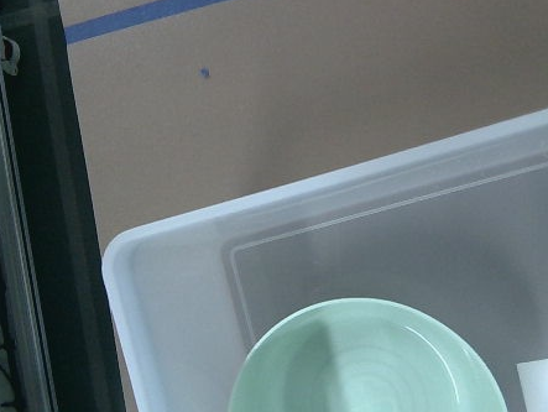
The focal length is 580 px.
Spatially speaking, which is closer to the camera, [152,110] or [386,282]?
[386,282]

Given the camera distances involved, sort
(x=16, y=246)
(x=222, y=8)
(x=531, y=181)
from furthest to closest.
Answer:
(x=16, y=246) > (x=222, y=8) > (x=531, y=181)

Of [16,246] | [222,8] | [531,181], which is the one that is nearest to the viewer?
[531,181]

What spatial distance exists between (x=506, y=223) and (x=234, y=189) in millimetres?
137

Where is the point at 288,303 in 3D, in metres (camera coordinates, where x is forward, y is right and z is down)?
(0.298, 0.008, 0.051)

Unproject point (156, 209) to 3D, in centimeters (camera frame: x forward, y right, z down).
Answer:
(31.6, -6.5, 0.2)

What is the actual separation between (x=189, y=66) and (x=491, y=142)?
17.9cm

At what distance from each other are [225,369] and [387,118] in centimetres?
15.6

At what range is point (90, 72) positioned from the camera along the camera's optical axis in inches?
12.72

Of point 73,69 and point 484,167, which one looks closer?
point 484,167

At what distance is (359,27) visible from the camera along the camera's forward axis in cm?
29.1

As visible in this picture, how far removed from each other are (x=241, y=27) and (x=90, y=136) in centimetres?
10.4

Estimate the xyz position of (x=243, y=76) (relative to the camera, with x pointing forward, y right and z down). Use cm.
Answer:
(30.5, -1.6, -6.9)

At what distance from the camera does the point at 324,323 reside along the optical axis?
0.287m

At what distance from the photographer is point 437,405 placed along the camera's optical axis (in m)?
0.277

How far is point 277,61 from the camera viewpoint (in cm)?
30.1

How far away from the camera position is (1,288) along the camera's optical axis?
1.138 metres

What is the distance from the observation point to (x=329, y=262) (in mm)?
293

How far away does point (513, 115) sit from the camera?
0.905 ft

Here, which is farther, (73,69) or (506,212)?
(73,69)

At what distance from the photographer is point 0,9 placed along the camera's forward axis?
128.6 centimetres

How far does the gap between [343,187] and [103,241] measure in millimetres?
175

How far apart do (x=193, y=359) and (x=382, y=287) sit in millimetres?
108
